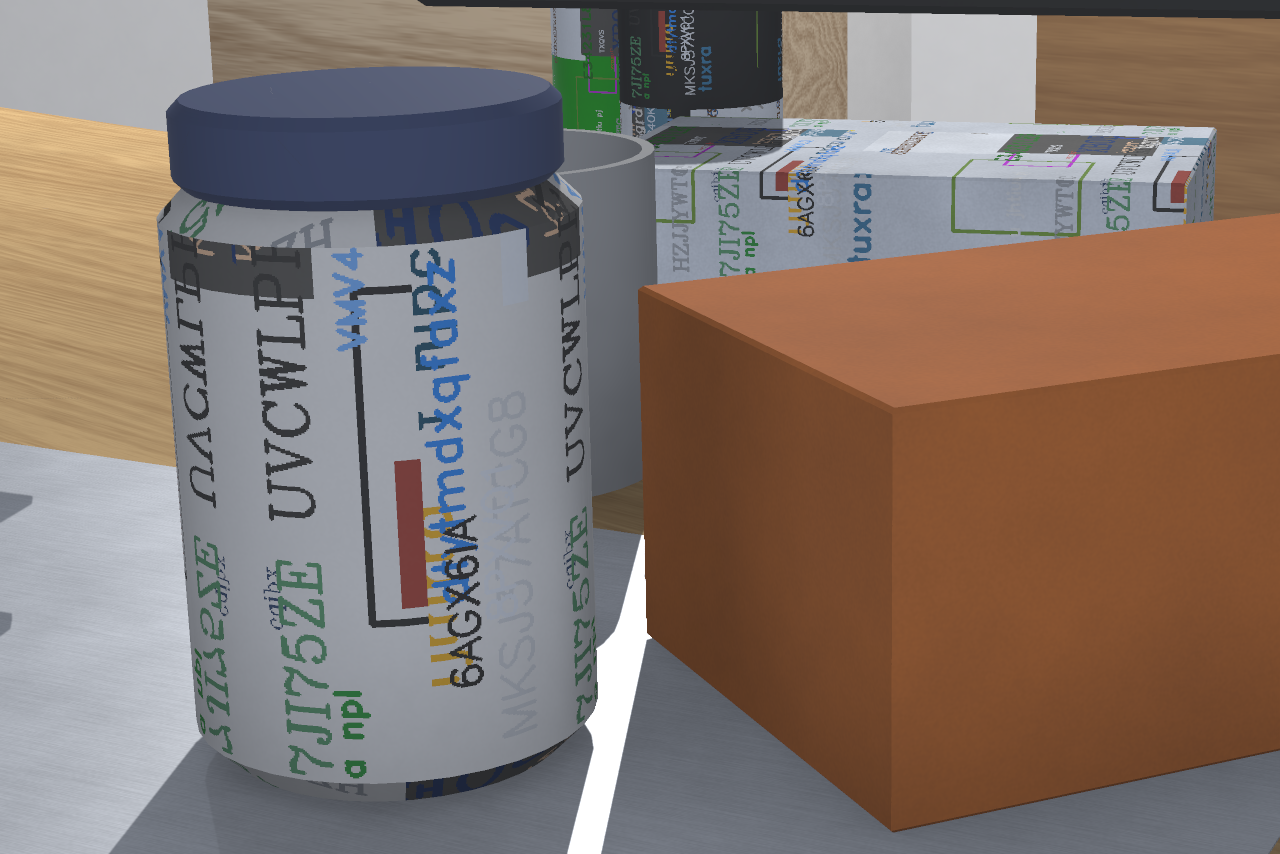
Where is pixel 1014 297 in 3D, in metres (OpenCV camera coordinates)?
(0.070, -0.024, 0.453)

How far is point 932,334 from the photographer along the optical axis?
0.426m

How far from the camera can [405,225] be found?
0.388m

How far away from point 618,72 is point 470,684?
1.473 feet

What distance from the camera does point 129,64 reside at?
14.636ft

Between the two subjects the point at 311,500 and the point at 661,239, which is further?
the point at 661,239

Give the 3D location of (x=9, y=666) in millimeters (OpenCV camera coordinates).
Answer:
(-126, 48, 484)

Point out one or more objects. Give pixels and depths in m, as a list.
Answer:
- jar (381, 426): 0.393 m

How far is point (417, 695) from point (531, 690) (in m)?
0.021

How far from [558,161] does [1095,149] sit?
0.309 meters

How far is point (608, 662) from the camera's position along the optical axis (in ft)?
1.567

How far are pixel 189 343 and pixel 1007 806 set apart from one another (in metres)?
0.157

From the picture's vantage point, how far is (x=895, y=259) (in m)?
0.489

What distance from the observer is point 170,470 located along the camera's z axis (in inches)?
24.17

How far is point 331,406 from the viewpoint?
0.392m

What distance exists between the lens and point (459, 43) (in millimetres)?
2144

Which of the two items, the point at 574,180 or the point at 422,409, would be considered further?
the point at 574,180

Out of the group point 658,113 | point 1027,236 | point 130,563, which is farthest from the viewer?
point 658,113
